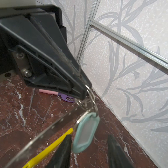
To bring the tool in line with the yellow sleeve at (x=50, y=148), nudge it left.
